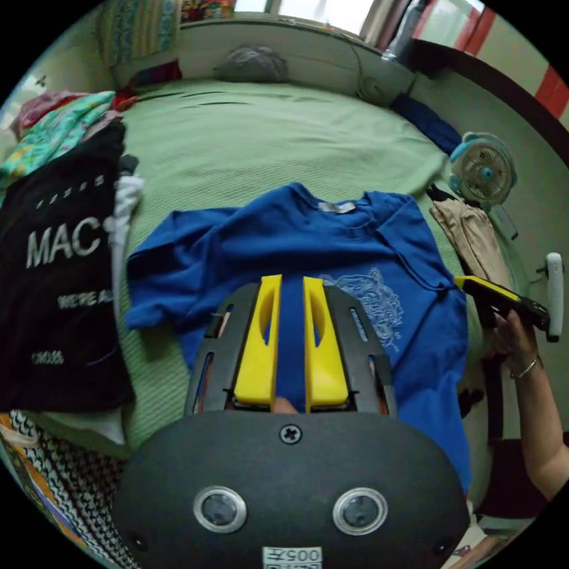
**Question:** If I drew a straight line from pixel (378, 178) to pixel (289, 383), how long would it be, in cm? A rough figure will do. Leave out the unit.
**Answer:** 49

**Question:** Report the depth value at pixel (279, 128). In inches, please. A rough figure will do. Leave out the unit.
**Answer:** 17

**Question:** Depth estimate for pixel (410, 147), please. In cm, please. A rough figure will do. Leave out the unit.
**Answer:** 60

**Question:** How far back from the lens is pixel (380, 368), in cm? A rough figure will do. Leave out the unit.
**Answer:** 7

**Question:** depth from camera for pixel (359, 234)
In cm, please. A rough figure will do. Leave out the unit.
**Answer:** 29

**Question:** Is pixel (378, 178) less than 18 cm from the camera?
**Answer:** nope

